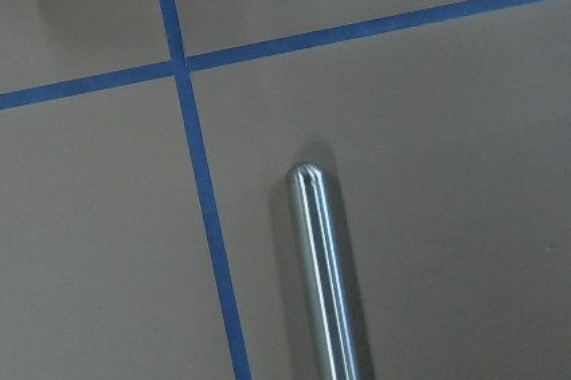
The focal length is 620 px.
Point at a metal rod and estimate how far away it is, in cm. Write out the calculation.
Location: (308, 190)
Edge pixels: (307, 295), (344, 289)
Span in pixels = sqrt((344 - 307)^2 + (295 - 289)^2) = 37 px
Real span ≈ 2.2 cm
Depth = focal length * real span / span in pixels = 620 * 2.2 / 37 = 36.9 cm
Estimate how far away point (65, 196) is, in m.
0.390
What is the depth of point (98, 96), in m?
0.394
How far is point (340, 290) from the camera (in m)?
0.374
